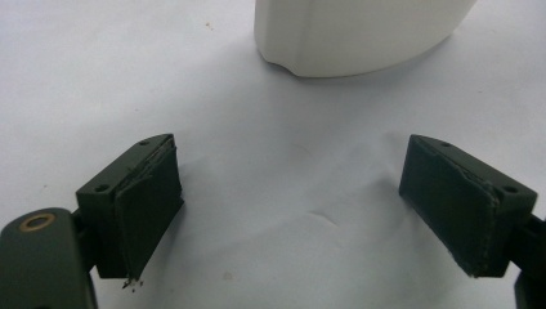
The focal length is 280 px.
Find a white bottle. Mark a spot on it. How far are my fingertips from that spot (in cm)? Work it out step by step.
Where the fingertips would meet: pixel (298, 170), depth ≈ 11.2 cm
White bottle: pixel (329, 37), depth ≈ 10.1 cm
Ahead = object depth - fingertip depth = 10.1 - 11.2 = -1.1 cm
Right of the fingertips ≈ 1.0 cm
Down from the fingertips ≈ -4.9 cm
Total distance = sqrt(ahead^2 + right^2 + down^2) = sqrt((-1.1)^2 + 1.0^2 + (-4.9)^2) = 5.1 cm
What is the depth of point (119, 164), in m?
0.07
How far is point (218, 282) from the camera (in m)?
0.09
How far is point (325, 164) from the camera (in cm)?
10.4
